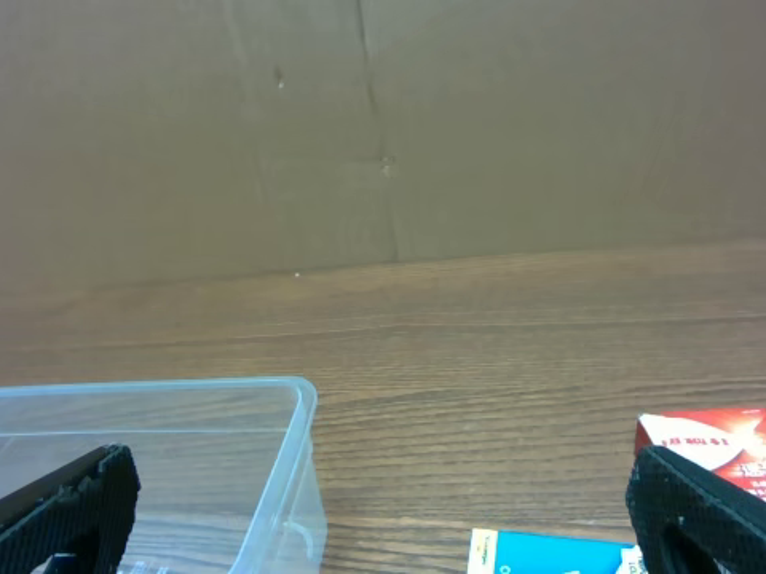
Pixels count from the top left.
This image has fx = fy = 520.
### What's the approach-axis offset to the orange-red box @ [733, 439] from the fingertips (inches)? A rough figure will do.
6 inches

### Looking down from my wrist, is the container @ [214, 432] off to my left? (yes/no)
Yes

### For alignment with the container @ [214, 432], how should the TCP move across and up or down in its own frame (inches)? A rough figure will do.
Left 4 inches / down 5 inches

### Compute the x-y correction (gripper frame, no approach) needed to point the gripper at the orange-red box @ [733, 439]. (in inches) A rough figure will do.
Right 8 inches / down 5 inches

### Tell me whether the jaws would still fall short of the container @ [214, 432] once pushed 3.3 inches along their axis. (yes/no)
Yes

